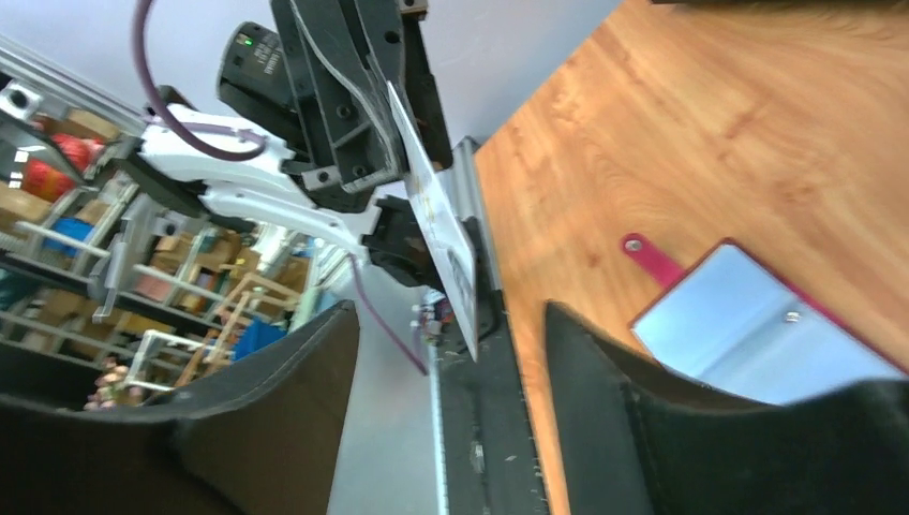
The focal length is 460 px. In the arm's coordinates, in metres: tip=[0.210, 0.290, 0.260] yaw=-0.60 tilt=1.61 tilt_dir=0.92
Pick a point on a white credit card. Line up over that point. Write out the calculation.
White credit card: pixel (433, 215)
Spot straight below the gripper: (752, 478)
Error right in the picture ≈ 0.003 m
Error up in the picture ≈ 0.041 m
Picture right, in the arm's axes = (cos(yaw), sin(yaw)) = (cos(-0.60), sin(-0.60)) = (0.825, -0.565)
Picture up, in the arm's axes = (-sin(yaw), cos(yaw)) = (0.565, 0.825)
Move = error right × picture right + error up × picture up = 0.003 × (0.825, -0.565) + 0.041 × (0.565, 0.825) = (0.026, 0.032) m
New position = tip + move = (0.210, 0.290) + (0.026, 0.032) = (0.236, 0.322) m
Distance to move = √(0.026² + 0.032²) = 0.041 m
Lined up to begin with (within 0.02 m)? 0.041 ≥ 0.02, so no
